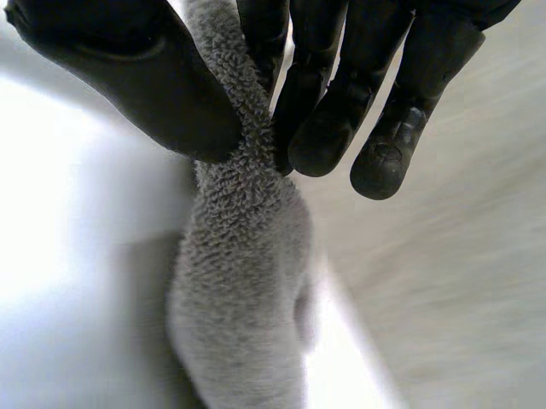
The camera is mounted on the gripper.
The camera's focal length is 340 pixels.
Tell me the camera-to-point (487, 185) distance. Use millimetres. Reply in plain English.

The camera is separated from point (487, 185) by 563 mm.

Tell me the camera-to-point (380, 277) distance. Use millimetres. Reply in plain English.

The camera is separated from point (380, 277) by 626 mm.

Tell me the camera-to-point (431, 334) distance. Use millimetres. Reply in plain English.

The camera is separated from point (431, 334) by 555 mm.

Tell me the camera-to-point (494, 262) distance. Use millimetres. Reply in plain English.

The camera is separated from point (494, 262) by 530 mm.

